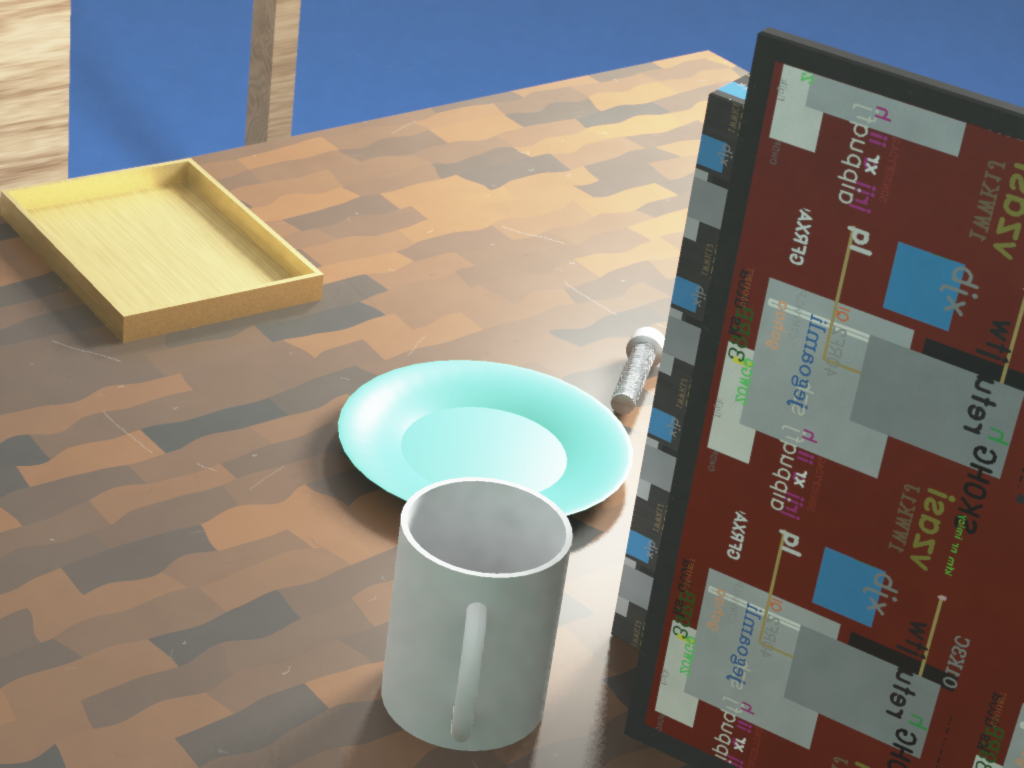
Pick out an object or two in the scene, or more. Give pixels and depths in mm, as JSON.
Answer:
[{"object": "plate", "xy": [485, 432], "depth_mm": 1297}, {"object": "bolt", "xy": [637, 368], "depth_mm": 1355}]

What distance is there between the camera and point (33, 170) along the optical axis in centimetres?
245.6

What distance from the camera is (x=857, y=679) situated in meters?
0.871

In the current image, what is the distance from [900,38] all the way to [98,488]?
3479mm

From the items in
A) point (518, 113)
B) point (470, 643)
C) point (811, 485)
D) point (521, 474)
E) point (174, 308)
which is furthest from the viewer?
point (518, 113)

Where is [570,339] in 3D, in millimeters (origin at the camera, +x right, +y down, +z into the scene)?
(39, -30, 1417)

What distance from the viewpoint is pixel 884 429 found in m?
0.817

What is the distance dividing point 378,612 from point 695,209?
28.9cm

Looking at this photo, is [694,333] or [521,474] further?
[521,474]

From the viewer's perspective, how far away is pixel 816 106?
2.551ft

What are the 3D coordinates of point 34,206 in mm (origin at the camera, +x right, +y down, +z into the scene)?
(-332, -123, 1477)

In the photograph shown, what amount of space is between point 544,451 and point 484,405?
58 mm

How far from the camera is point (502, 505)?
107.1 centimetres

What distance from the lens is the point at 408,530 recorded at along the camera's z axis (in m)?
1.020

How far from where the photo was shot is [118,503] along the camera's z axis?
47.00 inches

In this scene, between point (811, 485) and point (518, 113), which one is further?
point (518, 113)

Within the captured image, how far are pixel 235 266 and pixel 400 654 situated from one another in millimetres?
470

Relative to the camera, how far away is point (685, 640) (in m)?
0.909
